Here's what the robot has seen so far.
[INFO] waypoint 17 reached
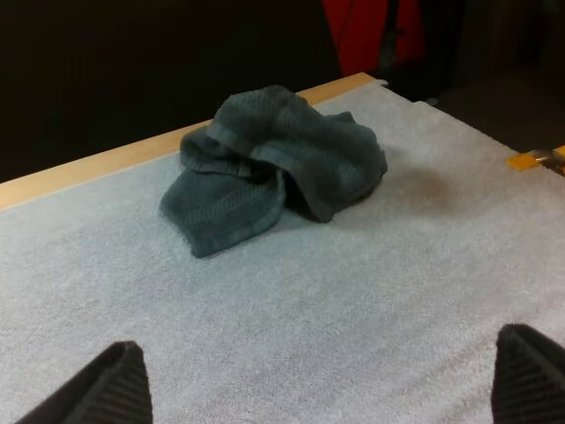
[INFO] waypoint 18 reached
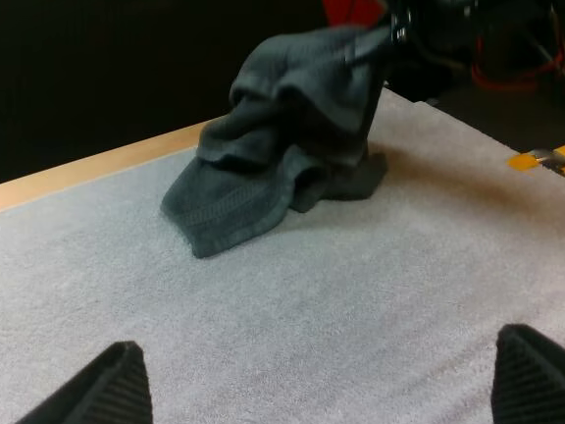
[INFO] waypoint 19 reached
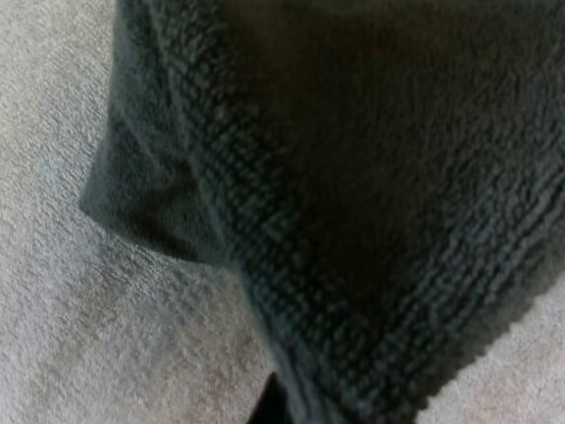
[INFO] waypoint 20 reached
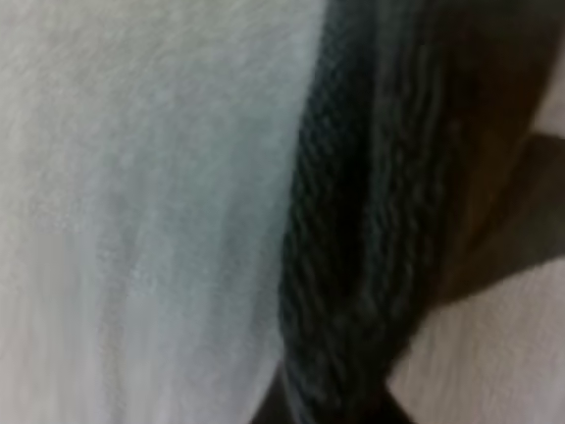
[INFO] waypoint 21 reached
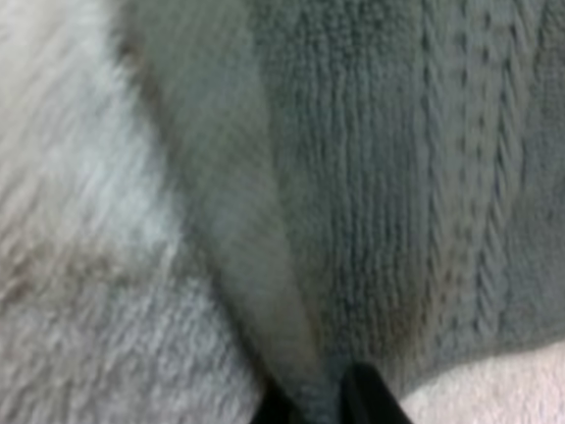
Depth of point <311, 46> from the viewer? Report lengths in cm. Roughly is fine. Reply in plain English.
From the lens, point <311, 46> is about 9 cm away.

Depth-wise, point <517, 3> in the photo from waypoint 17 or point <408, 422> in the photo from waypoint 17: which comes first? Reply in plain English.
For point <517, 3> in the photo from waypoint 17 versus point <408, 422> in the photo from waypoint 17, closer to the camera is point <408, 422> in the photo from waypoint 17.

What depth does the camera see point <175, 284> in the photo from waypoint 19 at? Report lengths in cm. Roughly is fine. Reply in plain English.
The camera is separated from point <175, 284> in the photo from waypoint 19 by 28 cm.

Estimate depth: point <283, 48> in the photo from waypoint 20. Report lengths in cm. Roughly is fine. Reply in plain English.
The distance between the lens and point <283, 48> in the photo from waypoint 20 is 32 cm.

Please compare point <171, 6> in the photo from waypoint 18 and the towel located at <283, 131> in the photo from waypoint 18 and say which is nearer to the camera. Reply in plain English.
The nearer to the camera, of point <171, 6> in the photo from waypoint 18 and the towel located at <283, 131> in the photo from waypoint 18, is the towel located at <283, 131> in the photo from waypoint 18.

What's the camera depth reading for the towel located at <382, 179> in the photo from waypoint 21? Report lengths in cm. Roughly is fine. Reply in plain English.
The range from the camera to the towel located at <382, 179> in the photo from waypoint 21 is 11 cm.

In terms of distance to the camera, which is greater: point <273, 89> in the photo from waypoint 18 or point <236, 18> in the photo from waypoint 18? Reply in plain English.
Of the two, point <273, 89> in the photo from waypoint 18 and point <236, 18> in the photo from waypoint 18, the farther is point <236, 18> in the photo from waypoint 18.

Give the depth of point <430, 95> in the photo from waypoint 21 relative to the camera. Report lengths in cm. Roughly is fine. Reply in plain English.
Measured from the camera, point <430, 95> in the photo from waypoint 21 is 10 cm away.

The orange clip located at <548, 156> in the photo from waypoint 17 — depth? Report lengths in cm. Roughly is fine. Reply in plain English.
The photo places the orange clip located at <548, 156> in the photo from waypoint 17 at a depth of 81 cm.

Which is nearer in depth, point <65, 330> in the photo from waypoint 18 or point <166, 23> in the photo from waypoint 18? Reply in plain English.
For point <65, 330> in the photo from waypoint 18 versus point <166, 23> in the photo from waypoint 18, closer to the camera is point <65, 330> in the photo from waypoint 18.

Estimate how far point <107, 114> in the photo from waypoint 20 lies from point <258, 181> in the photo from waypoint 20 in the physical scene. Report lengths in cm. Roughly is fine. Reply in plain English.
A string stretched from point <258, 181> in the photo from waypoint 20 to point <107, 114> in the photo from waypoint 20 would measure 10 cm.

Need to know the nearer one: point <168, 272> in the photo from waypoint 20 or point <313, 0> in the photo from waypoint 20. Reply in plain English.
From the camera's viewpoint, the closer of point <168, 272> in the photo from waypoint 20 and point <313, 0> in the photo from waypoint 20 is point <313, 0> in the photo from waypoint 20.

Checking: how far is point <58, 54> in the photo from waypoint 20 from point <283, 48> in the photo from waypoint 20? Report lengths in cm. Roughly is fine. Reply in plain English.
The distance from point <58, 54> in the photo from waypoint 20 to point <283, 48> in the photo from waypoint 20 is 14 cm.

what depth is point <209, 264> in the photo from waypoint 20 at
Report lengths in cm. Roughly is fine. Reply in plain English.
The camera sees point <209, 264> in the photo from waypoint 20 at a depth of 37 cm.

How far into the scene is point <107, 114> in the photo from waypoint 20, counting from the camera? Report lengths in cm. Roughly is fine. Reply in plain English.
Point <107, 114> in the photo from waypoint 20 is at a depth of 37 cm.

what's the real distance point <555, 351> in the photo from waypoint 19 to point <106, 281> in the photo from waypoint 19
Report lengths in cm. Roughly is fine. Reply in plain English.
distance from point <555, 351> in the photo from waypoint 19 to point <106, 281> in the photo from waypoint 19 is roughly 21 cm

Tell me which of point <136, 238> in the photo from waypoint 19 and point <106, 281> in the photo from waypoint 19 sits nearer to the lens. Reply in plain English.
The nearer to the camera, of point <136, 238> in the photo from waypoint 19 and point <106, 281> in the photo from waypoint 19, is point <136, 238> in the photo from waypoint 19.

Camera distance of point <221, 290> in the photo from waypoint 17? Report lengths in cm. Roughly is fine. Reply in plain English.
Point <221, 290> in the photo from waypoint 17 lies at roughly 60 cm from the camera.

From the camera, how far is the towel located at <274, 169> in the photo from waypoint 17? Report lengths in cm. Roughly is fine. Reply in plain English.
In camera coordinates, the towel located at <274, 169> in the photo from waypoint 17 has a depth of 71 cm.

